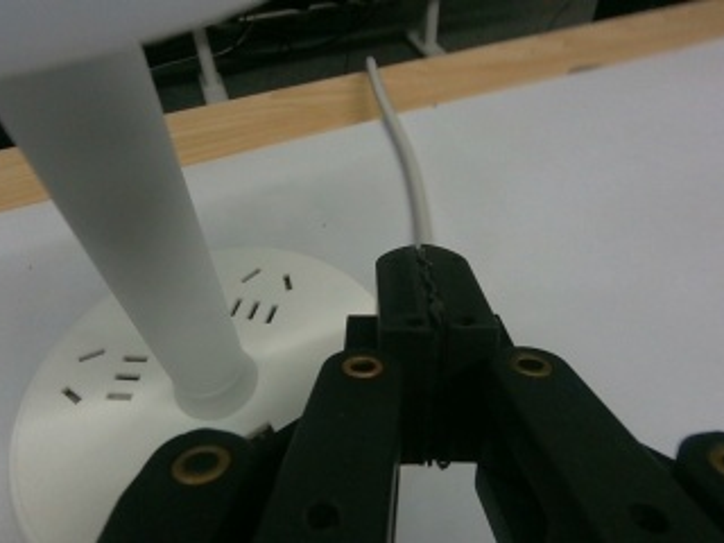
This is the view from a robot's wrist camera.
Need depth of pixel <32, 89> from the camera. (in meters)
Roughly 0.069 m.

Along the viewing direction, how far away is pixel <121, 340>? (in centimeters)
15.7 cm.

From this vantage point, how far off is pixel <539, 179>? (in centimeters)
Pixel <539, 179> sits about 25.4 cm away.

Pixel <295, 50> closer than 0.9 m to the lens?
no

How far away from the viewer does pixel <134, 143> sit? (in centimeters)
It's roughly 8.2 cm from the lens.

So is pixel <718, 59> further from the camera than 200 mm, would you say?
yes

